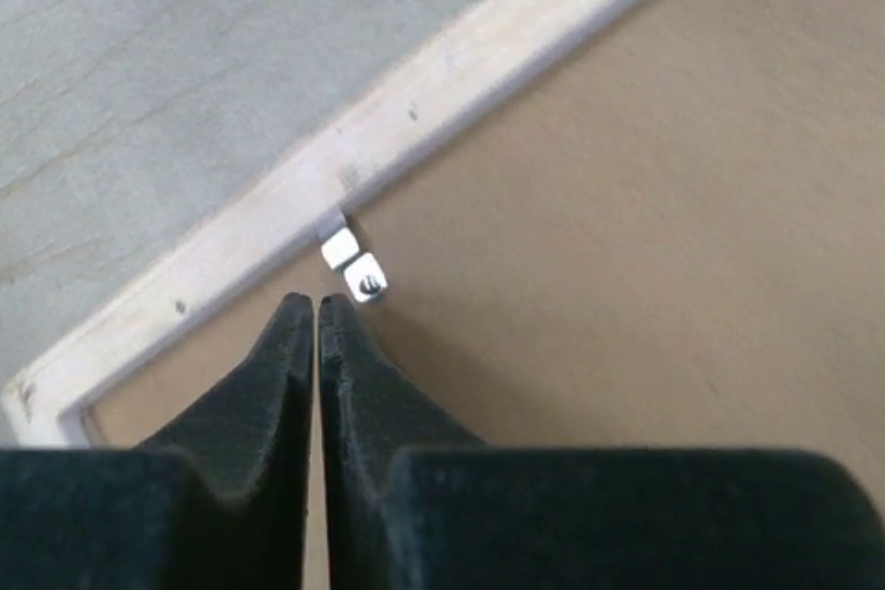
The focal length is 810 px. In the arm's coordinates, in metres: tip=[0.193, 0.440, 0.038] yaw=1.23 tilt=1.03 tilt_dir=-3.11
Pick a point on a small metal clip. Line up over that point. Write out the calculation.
Small metal clip: at (351, 261)
Going straight down, the gripper lands at: (346, 306)
Error right in the image ≈ 0.001 m
Error up in the image ≈ 0.009 m
Image right, in the arm's axes = (cos(yaw), sin(yaw)) = (cos(1.23), sin(1.23)) = (0.334, 0.942)
Image up, in the arm's axes = (-sin(yaw), cos(yaw)) = (-0.942, 0.334)
Move = error right × image right + error up × image up = 0.001 × (0.334, 0.942) + 0.009 × (-0.942, 0.334) = (-0.008, 0.004) m
Target = tip + move = (0.193, 0.440) + (-0.008, 0.004) = (0.185, 0.444) m
Distance to move = √((-0.008)² + 0.004²) = 0.009 m
Lined up before the move (within 0.02 m)? 0.009 < 0.02, so yes
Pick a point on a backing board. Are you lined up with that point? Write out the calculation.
Backing board: at (727, 233)
Going straight down, the gripper lands at: (346, 306)
Error right in the image ≈ 0.068 m
Error up in the image ≈ 0.014 m
Image right, in the arm's axes = (cos(yaw), sin(yaw)) = (cos(1.23), sin(1.23)) = (0.334, 0.942)
Image up, in the arm's axes = (-sin(yaw), cos(yaw)) = (-0.942, 0.334)
Move = error right × image right + error up × image up = 0.068 × (0.334, 0.942) + 0.014 × (-0.942, 0.334) = (0.010, 0.069) m
Target = tip + move = (0.193, 0.440) + (0.010, 0.069) = (0.203, 0.509) m
Distance to move = √(0.010² + 0.069²) = 0.070 m
Lined up (within 0.02 m)? 0.070 ≥ 0.02, so no
